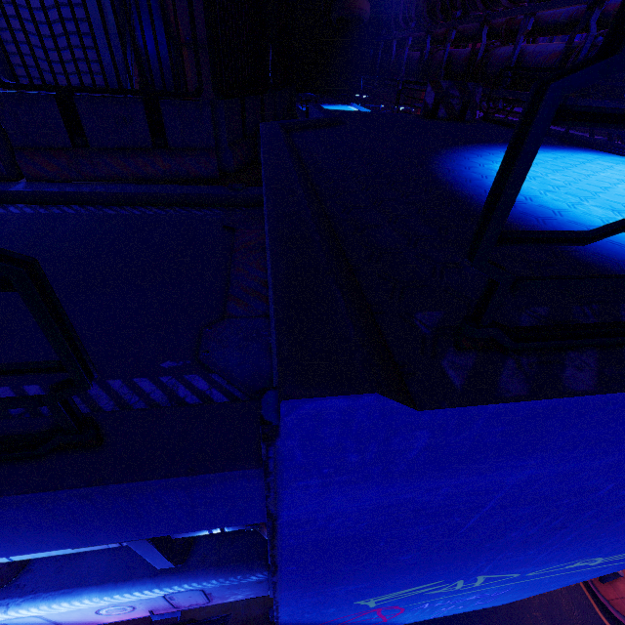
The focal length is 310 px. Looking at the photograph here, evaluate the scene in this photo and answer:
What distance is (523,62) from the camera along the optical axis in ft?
34.3

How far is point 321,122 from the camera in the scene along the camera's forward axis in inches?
251

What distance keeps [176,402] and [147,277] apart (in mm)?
1469

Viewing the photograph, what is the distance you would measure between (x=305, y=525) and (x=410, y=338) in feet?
3.80

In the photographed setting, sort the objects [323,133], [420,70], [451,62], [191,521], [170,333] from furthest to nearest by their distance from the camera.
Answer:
[420,70] → [451,62] → [323,133] → [170,333] → [191,521]

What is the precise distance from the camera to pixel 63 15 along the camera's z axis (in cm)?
732

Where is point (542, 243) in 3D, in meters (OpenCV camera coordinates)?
(0.80, -0.24, 1.09)

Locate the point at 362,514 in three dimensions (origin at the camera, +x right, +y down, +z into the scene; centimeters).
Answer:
(27, 109, 168)

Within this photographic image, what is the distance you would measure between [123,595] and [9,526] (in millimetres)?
2366

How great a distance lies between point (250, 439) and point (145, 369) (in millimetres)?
935

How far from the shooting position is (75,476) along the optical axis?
1.33 m

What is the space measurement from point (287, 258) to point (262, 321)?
815 mm

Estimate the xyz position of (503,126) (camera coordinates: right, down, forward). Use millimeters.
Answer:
(5188, -5056, 8492)

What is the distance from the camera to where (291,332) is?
1.23 m

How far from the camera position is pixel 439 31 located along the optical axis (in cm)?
1648

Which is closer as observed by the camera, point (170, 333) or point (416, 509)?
point (416, 509)

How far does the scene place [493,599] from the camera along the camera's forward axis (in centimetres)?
472

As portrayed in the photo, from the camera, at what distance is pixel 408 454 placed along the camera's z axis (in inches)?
51.9

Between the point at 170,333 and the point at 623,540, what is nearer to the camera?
the point at 170,333

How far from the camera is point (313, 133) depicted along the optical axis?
18.5 feet

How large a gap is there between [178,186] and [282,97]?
14.5 ft

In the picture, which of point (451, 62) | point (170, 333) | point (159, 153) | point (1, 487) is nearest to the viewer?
point (1, 487)
